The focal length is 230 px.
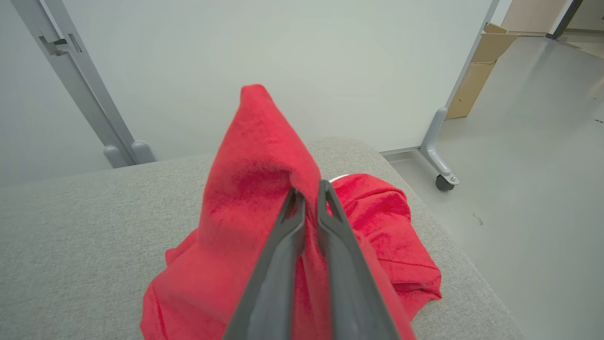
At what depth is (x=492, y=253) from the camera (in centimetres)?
66.3

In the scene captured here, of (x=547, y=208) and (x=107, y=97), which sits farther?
(x=547, y=208)

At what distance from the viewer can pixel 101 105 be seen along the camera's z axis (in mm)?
530

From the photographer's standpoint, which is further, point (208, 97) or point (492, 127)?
point (492, 127)

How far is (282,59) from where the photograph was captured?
0.575 metres

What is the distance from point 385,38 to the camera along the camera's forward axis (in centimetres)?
60.8

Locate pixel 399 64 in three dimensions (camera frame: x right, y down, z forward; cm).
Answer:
(28.8, -30.4, 67.2)

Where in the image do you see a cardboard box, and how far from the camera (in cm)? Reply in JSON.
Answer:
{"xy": [481, 71], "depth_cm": 111.9}

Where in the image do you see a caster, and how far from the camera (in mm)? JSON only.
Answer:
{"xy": [443, 181], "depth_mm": 877}

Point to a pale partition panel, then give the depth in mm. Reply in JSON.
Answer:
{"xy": [283, 47], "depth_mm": 556}

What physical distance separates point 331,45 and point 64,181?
0.590 meters

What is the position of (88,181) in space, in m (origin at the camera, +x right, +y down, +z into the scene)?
(-0.295, 0.017, 0.314)

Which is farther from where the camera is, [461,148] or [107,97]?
[461,148]

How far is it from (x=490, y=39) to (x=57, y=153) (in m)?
1.628

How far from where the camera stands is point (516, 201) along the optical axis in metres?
0.822

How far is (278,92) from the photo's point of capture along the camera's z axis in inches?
24.76

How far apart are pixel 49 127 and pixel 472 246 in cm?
116.5

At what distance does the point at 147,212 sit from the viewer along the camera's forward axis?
0.276m

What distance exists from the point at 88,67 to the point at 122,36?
10.7 cm

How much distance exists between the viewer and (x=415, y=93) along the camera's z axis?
2.495 ft
